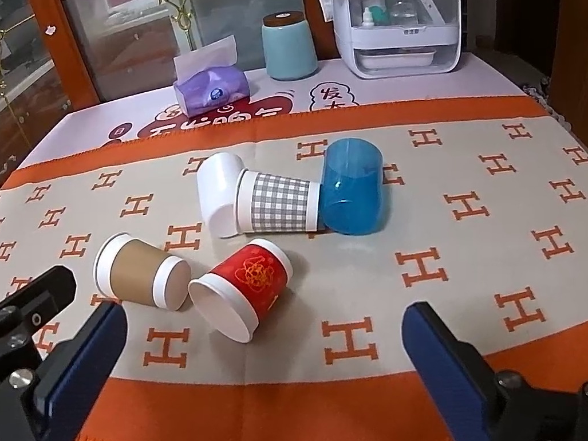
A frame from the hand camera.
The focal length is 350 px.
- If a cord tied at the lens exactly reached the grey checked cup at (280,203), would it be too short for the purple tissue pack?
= yes
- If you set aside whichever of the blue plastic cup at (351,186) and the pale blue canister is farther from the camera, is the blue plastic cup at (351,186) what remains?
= yes
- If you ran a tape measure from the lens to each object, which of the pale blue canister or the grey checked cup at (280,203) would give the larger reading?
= the pale blue canister
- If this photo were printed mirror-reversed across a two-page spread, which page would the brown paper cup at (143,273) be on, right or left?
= right
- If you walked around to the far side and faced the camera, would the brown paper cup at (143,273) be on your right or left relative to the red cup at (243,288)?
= right
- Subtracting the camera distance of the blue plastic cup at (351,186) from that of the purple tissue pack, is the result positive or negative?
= positive
